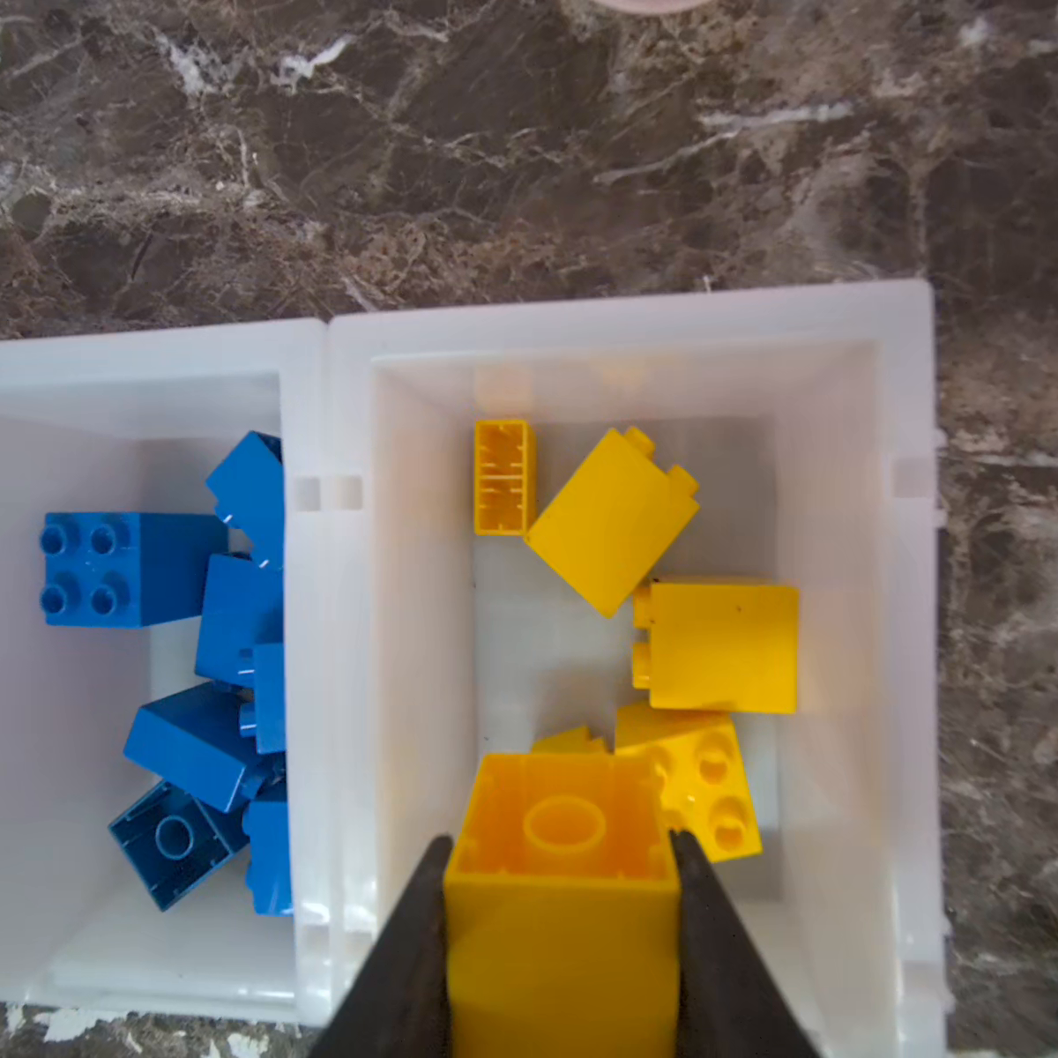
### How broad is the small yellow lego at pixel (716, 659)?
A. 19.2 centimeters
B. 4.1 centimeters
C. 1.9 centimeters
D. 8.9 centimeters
B

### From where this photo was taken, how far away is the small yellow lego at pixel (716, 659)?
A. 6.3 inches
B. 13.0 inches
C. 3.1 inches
A

